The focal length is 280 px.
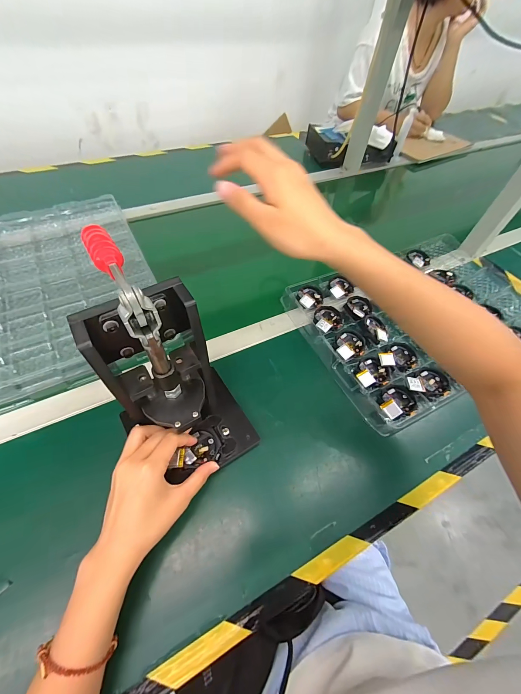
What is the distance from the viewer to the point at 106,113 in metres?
1.471

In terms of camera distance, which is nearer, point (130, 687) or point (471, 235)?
point (130, 687)

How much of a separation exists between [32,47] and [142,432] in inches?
91.82

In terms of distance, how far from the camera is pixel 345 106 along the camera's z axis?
43.62 inches

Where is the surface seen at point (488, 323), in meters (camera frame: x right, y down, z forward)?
(0.189, -0.020, 0.233)

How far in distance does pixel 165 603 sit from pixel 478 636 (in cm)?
107.8

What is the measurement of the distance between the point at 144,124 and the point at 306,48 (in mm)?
979

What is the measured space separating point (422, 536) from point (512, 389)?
96.9cm

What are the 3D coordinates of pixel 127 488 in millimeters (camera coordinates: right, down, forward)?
(-123, 131, 258)

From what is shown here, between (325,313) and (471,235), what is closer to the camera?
(325,313)

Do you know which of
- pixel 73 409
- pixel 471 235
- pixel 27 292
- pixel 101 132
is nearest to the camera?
pixel 73 409

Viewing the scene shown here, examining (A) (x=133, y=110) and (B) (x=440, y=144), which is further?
(A) (x=133, y=110)

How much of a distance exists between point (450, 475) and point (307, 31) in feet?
7.007

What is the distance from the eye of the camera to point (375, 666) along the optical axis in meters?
0.316

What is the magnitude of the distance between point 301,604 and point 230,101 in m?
2.178

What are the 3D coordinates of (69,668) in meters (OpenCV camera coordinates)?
(-0.141, 0.238, 0.206)

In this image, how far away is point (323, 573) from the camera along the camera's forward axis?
0.300 metres

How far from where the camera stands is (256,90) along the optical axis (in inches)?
63.47

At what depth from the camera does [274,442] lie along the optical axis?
0.374 meters

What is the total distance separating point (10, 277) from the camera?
19.33 inches

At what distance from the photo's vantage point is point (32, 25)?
141.2cm

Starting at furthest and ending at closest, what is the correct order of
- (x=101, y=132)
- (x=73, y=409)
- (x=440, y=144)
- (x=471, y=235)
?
(x=101, y=132)
(x=440, y=144)
(x=471, y=235)
(x=73, y=409)

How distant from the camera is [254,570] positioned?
29.7 cm
